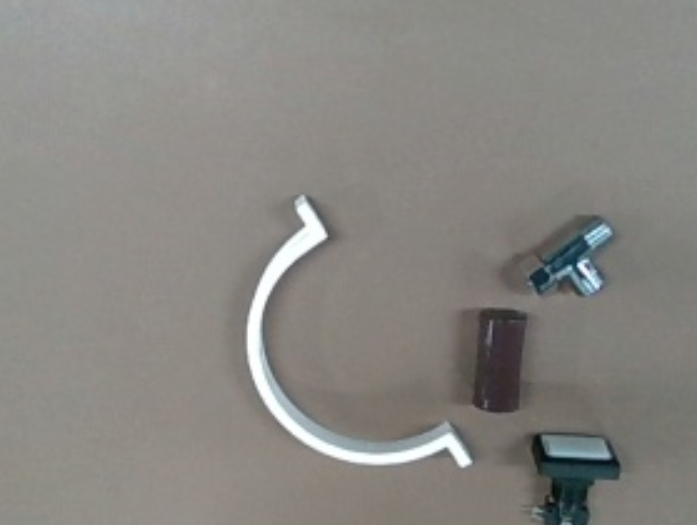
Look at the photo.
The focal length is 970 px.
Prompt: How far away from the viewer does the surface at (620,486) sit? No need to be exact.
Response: 65 cm

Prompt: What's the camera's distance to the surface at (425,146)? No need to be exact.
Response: 60 cm

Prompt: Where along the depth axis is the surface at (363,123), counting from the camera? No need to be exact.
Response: 60 cm

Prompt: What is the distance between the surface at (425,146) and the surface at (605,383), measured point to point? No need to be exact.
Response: 19 cm

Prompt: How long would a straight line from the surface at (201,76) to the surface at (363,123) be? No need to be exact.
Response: 10 cm

